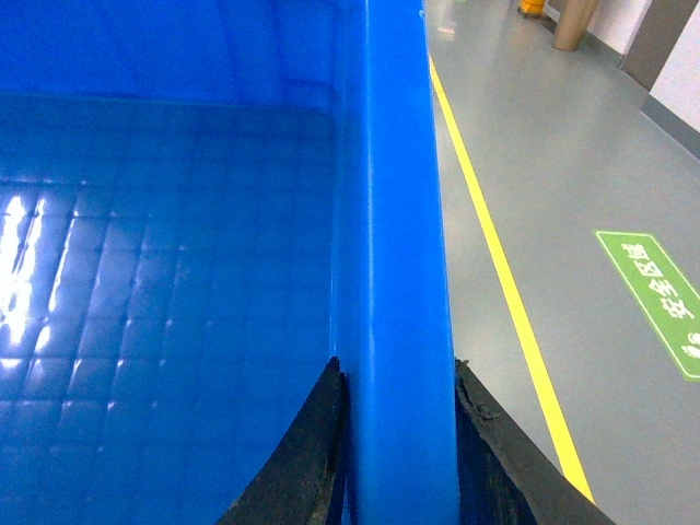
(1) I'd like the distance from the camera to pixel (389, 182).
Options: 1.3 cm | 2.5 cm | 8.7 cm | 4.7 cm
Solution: 8.7 cm
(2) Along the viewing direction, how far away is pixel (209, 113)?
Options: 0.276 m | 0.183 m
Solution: 0.276 m
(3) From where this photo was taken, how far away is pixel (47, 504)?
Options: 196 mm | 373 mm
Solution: 196 mm
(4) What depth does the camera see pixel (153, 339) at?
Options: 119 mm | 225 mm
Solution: 225 mm
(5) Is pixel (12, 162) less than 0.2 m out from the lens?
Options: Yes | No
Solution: No
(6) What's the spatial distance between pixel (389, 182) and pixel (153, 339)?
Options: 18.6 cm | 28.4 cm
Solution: 18.6 cm
